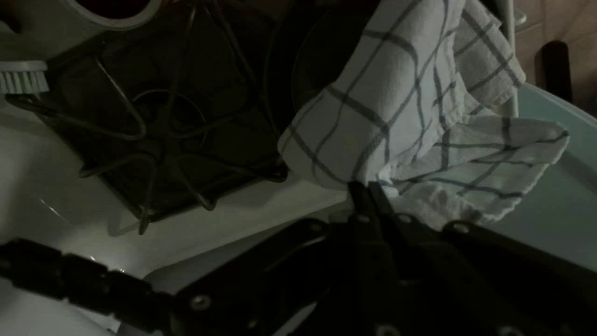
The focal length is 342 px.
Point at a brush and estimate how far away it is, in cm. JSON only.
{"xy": [23, 77], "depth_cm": 31.3}
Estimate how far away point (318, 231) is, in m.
0.116
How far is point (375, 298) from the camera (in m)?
0.078
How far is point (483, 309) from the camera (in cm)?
7.4
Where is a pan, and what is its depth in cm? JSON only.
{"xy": [322, 56], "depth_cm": 30.4}
